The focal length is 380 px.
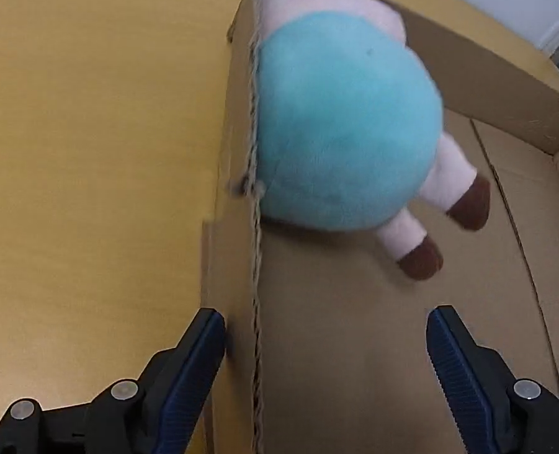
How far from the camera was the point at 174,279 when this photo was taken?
173 millimetres

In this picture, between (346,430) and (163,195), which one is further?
(163,195)

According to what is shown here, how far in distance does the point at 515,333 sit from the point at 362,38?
8.74 inches

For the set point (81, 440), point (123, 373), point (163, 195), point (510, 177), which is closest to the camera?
point (81, 440)

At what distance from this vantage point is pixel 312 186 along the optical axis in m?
0.157

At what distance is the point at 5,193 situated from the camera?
158mm

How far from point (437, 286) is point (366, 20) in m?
0.161

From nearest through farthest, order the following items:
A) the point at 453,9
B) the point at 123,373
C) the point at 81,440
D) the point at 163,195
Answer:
the point at 81,440 < the point at 123,373 < the point at 163,195 < the point at 453,9

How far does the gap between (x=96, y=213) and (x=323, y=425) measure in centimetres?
14.6

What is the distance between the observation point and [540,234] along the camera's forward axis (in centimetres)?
29.9

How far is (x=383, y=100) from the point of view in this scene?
138mm

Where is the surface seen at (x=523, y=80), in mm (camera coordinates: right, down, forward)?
(238, -145, 301)

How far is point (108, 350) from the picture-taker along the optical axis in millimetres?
146

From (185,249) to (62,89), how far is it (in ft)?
0.432

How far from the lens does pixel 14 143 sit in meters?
0.171

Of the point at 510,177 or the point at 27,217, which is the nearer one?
the point at 27,217

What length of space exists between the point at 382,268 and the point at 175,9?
26.0 cm

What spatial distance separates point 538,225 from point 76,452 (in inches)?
15.04

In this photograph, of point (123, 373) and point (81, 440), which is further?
point (123, 373)

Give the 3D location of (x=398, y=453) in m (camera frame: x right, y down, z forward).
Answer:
(0.055, 0.114, 0.160)

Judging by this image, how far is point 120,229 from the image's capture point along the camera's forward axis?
0.174 metres

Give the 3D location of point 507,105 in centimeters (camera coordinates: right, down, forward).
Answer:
(23.0, -12.5, 32.6)

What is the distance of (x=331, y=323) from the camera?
0.184m
